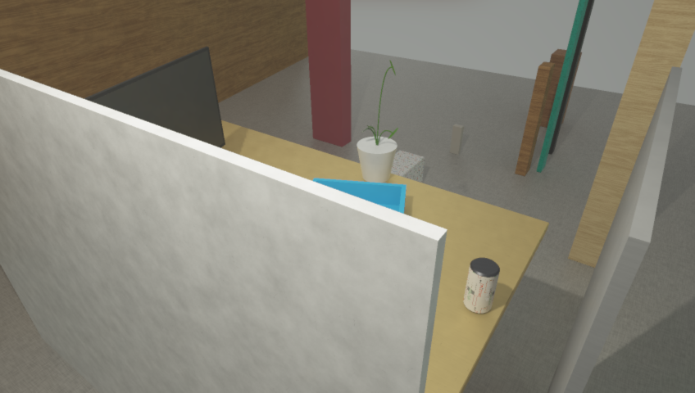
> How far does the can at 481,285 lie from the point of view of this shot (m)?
Approximately 0.99 m
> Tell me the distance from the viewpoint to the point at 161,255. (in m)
Approximately 0.78 m
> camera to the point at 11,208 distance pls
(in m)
Approximately 1.24 m
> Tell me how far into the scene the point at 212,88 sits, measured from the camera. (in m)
Approximately 1.39 m
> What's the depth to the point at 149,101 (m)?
Approximately 1.13 m
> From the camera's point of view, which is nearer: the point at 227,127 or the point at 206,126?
The point at 206,126
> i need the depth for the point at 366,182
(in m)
Approximately 1.41 m
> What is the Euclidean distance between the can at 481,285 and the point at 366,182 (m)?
Approximately 0.54 m
